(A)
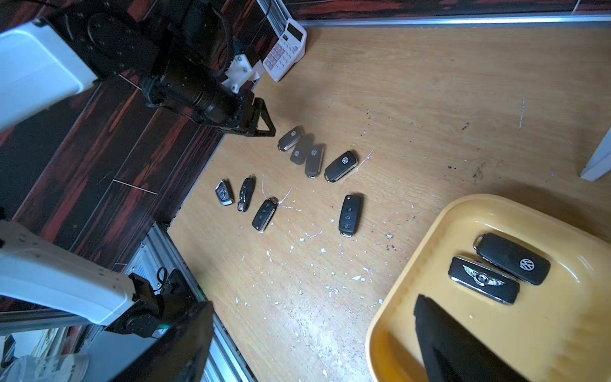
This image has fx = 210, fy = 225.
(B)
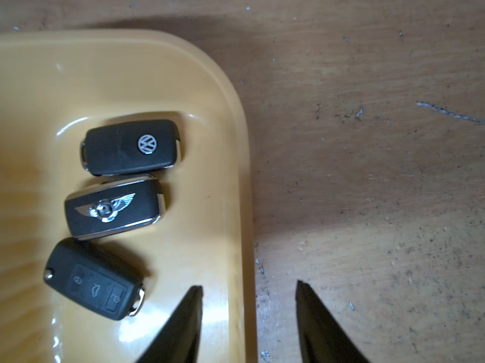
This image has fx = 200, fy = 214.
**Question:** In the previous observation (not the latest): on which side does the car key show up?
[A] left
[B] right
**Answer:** [B]

